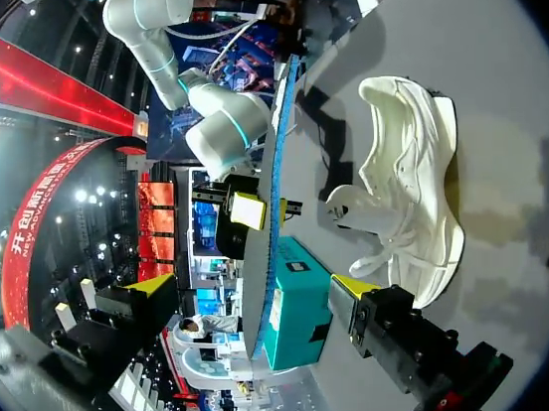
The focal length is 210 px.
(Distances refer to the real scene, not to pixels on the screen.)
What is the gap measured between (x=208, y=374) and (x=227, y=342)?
127.8cm

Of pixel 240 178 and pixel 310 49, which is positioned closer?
pixel 240 178

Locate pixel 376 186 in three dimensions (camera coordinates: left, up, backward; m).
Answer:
(-0.121, 0.022, -0.228)

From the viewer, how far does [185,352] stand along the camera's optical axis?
423.9 centimetres

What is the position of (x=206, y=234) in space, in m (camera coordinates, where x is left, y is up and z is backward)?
(2.231, -0.973, -6.643)

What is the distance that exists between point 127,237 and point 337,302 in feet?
25.857

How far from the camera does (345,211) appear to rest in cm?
21.1

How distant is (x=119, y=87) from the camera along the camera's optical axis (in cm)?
451.9

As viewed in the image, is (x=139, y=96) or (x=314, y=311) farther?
(x=139, y=96)

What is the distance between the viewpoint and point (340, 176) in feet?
1.551

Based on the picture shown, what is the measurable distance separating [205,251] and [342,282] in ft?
23.420

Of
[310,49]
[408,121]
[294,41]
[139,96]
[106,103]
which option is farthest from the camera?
[139,96]

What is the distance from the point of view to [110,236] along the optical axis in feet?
16.698

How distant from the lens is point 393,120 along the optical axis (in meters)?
0.224

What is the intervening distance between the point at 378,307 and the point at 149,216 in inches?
294.94

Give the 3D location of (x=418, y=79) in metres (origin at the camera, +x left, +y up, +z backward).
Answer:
(-0.222, 0.187, -0.220)

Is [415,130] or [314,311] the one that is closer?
[415,130]

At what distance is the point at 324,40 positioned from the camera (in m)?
1.767

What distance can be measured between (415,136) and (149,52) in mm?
587

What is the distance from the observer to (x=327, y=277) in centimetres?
47.8

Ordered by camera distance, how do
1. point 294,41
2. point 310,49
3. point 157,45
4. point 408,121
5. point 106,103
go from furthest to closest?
1. point 106,103
2. point 294,41
3. point 310,49
4. point 157,45
5. point 408,121

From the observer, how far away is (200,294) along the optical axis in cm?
645.5

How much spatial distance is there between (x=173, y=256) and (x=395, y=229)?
7484 mm
